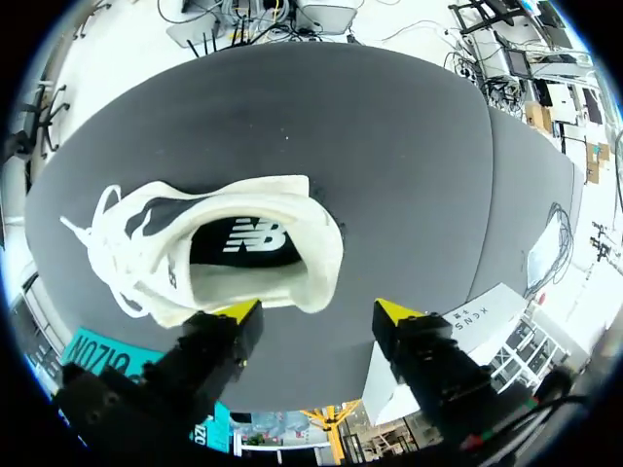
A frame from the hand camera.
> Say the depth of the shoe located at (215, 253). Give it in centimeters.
17.3cm.
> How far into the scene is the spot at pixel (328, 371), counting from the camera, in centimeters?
31.0cm.
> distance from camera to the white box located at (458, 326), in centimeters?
27.5cm.
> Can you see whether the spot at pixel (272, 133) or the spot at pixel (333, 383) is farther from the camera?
The spot at pixel (333, 383).
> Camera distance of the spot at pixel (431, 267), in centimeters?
26.1cm.
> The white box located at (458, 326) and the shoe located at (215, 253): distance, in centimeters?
39.7cm.
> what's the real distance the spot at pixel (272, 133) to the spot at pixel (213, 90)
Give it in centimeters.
8.0cm.
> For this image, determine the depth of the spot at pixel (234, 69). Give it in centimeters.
14.5cm.
